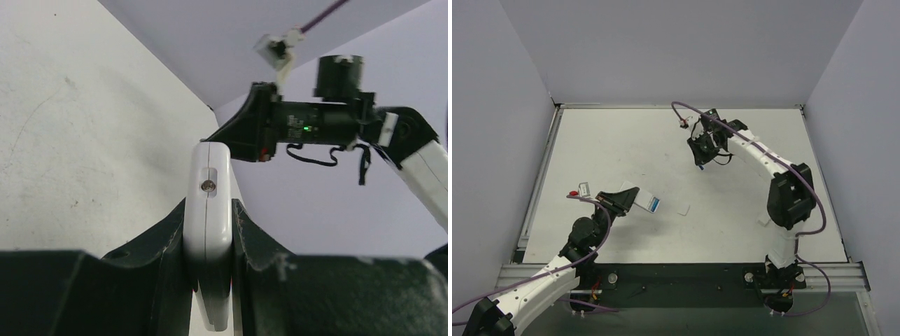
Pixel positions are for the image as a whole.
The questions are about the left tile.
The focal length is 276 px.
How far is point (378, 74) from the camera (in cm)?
82.6
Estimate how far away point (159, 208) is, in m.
0.436
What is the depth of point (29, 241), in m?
0.235
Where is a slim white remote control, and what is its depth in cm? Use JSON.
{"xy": [208, 168], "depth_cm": 10.6}
